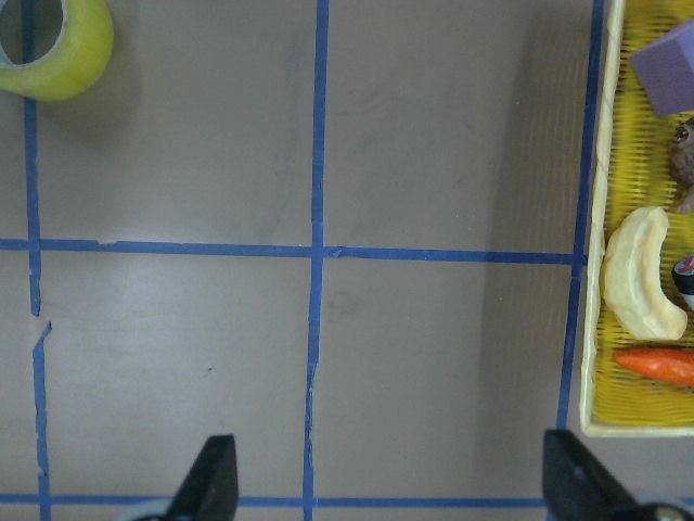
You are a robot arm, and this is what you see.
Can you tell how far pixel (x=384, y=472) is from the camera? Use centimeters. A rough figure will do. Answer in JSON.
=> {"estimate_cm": 47}
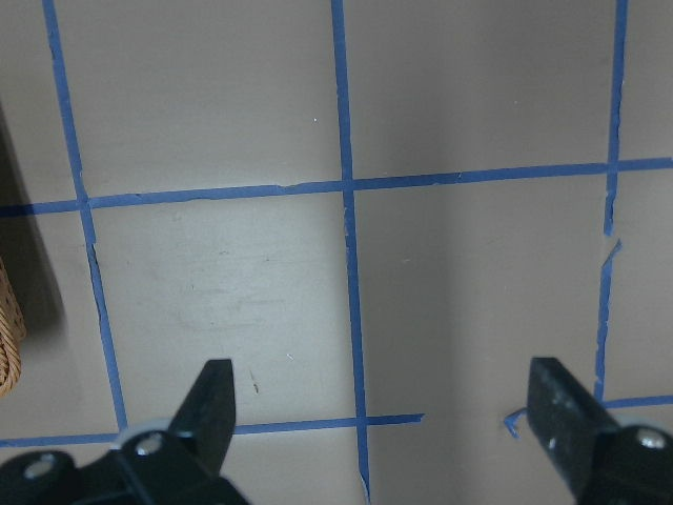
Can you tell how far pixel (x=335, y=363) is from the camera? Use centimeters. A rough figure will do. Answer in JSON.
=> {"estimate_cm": 48}
